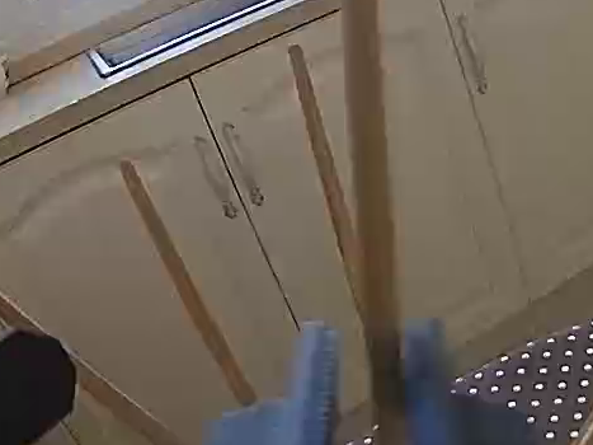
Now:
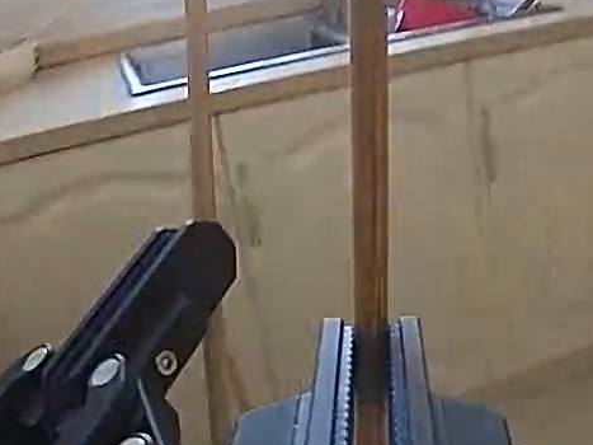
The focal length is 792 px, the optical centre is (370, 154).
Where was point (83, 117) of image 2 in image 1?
[54, 109]
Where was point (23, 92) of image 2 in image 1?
[0, 108]
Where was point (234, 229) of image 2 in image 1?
[231, 191]
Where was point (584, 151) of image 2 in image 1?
[573, 44]
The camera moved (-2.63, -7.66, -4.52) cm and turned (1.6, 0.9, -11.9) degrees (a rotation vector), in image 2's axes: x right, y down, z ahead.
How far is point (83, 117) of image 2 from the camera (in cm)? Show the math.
In image 1: (54, 109)
Lens distortion: too large to triangulate
Estimated depth ≈ 113.0 cm
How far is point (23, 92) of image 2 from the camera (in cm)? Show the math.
In image 1: (0, 108)
Lens distortion: too large to triangulate
Estimated depth ≈ 136.8 cm
